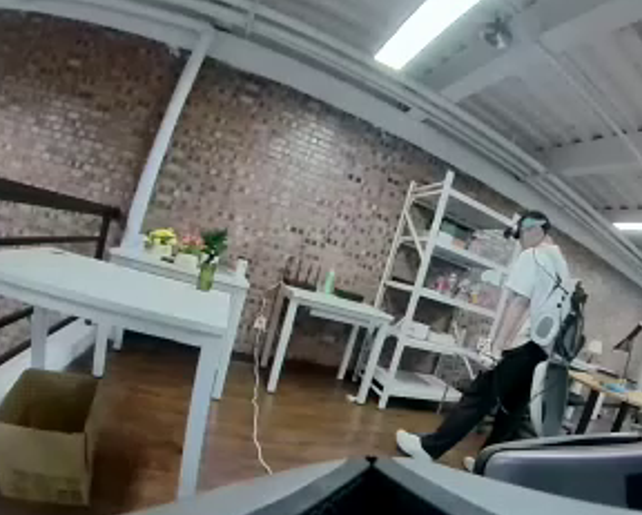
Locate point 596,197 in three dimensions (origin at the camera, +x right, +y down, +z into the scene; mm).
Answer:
(2589, -668, 2595)

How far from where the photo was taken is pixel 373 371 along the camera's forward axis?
6.641ft

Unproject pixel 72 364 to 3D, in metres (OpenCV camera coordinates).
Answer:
(-1.323, 0.514, 1.537)

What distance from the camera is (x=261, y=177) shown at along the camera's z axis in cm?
222.4

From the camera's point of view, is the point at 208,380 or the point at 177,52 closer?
the point at 208,380

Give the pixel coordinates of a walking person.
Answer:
[516, 337]

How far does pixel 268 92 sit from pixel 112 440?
2.137m

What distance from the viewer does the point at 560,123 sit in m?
2.021

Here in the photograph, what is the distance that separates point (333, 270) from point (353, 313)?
488 mm

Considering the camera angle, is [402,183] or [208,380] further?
[402,183]

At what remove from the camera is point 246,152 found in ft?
7.200

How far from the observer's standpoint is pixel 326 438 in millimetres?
1500

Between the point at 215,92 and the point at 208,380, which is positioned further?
the point at 215,92

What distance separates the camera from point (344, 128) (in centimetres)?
231.2

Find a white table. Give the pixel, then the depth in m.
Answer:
[94, 297], 0.697 m

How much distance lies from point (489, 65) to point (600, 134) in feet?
3.653

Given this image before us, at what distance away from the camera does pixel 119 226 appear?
80.98 inches

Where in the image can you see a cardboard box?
[50, 435]

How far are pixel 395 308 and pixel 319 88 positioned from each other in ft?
5.468

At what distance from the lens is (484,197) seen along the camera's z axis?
2.564m
